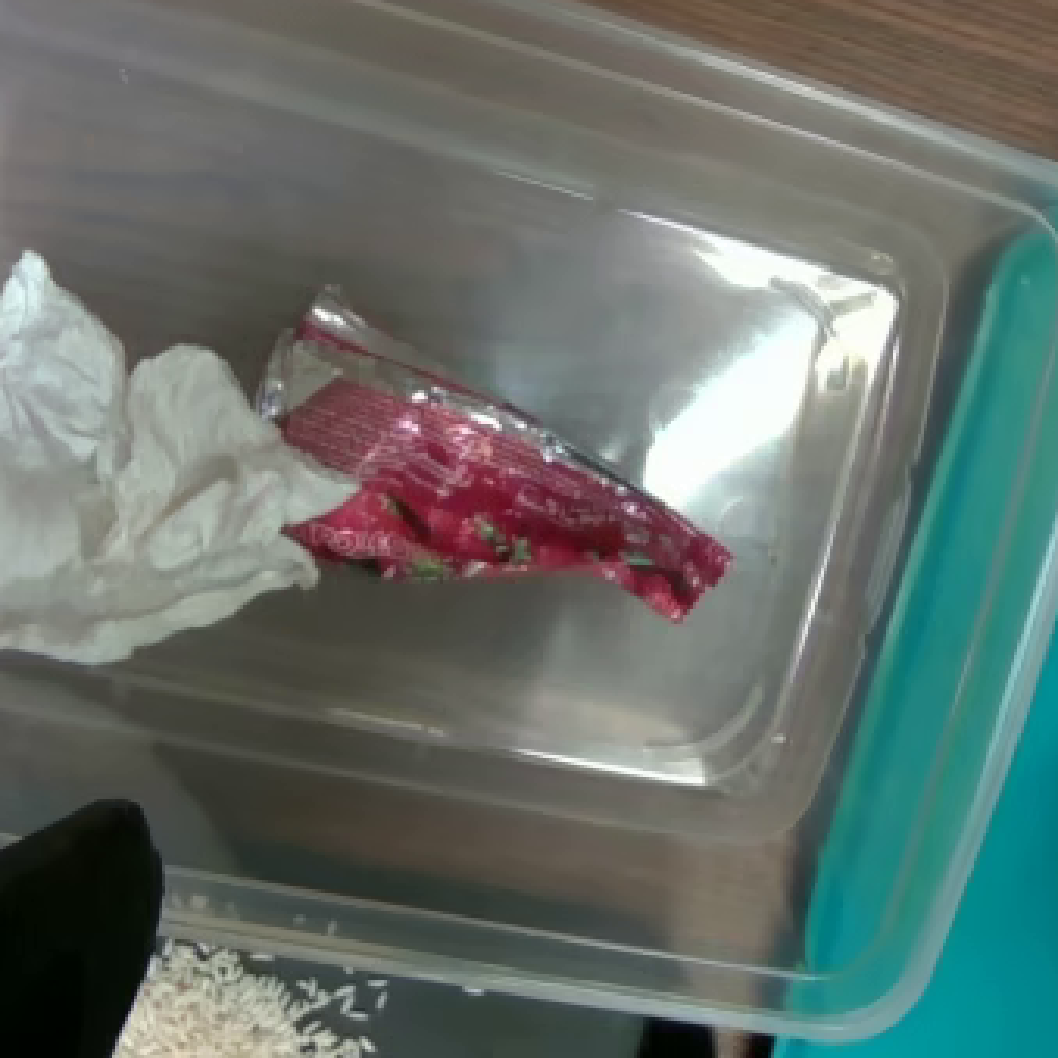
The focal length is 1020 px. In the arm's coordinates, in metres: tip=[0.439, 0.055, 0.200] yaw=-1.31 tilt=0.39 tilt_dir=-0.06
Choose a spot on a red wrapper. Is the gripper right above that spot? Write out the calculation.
Red wrapper: at (488, 500)
Where the gripper would land: (558, 567)
Gap right in the picture ≈ -0.018 m
Gap up in the picture ≈ 0.018 m
Picture right, in the arm's axes = (cos(yaw), sin(yaw)) = (cos(-1.31), sin(-1.31)) = (0.258, -0.966)
Picture up, in the arm's axes = (-sin(yaw), cos(yaw)) = (0.966, 0.258)
Move = gap right × picture right + gap up × picture up = -0.018 × (0.258, -0.966) + 0.018 × (0.966, 0.258) = (0.013, 0.022) m
Target = tip + move = (0.439, 0.055) + (0.013, 0.022) = (0.452, 0.077) m
Length of the move = √(0.013² + 0.022²) = 0.026 m
Lined up (within 0.02 m)? 0.026 ≥ 0.02, so no
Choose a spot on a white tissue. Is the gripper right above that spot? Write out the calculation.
White tissue: at (154, 485)
Where the gripper would land: (558, 567)
Gap right in the picture ≈ -0.096 m
Gap up in the picture ≈ 0.023 m
Picture right, in the arm's axes = (cos(yaw), sin(yaw)) = (cos(-1.31), sin(-1.31)) = (0.258, -0.966)
Picture up, in the arm's axes = (-sin(yaw), cos(yaw)) = (0.966, 0.258)
Move = gap right × picture right + gap up × picture up = -0.096 × (0.258, -0.966) + 0.023 × (0.966, 0.258) = (-0.003, 0.099) m
Target = tip + move = (0.439, 0.055) + (-0.003, 0.099) = (0.436, 0.154) m
Length of the move = √((-0.003)² + 0.099²) = 0.099 m
Lined up (within 0.02 m)? 0.099 ≥ 0.02, so no
